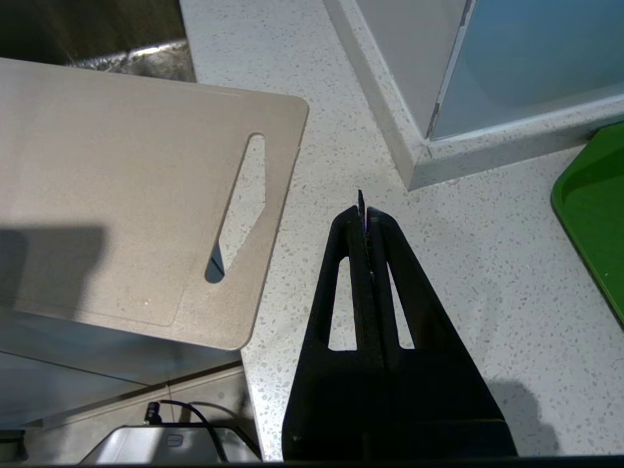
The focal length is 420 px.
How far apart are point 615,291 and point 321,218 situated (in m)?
0.260

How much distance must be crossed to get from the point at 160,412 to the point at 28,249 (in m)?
0.913

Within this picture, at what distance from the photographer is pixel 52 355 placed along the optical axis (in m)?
0.729

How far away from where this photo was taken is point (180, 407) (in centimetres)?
116.2

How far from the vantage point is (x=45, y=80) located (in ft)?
1.534

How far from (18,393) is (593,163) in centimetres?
109.9

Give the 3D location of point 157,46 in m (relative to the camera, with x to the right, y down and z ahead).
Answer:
(-0.283, -0.344, 0.772)

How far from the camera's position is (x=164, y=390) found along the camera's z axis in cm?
125.8

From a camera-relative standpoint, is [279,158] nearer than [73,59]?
Yes

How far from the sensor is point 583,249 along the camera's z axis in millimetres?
352

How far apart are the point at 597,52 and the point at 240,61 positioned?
0.350m

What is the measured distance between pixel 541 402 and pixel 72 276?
39.9cm

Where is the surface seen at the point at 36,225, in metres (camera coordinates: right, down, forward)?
(-0.258, -0.008, 0.397)

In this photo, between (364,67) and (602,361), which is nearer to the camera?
(602,361)

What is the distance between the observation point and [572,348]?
0.322m

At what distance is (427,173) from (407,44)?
0.110 metres

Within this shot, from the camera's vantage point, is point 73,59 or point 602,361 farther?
point 73,59

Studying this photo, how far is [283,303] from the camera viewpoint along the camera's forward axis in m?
0.357

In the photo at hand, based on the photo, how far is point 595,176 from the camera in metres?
0.387

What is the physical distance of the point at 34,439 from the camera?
4.127ft

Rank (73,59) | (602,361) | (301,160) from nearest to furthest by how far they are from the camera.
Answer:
1. (602,361)
2. (301,160)
3. (73,59)

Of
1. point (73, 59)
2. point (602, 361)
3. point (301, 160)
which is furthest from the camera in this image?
point (73, 59)

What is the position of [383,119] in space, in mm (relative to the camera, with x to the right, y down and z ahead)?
(70, -112, 406)
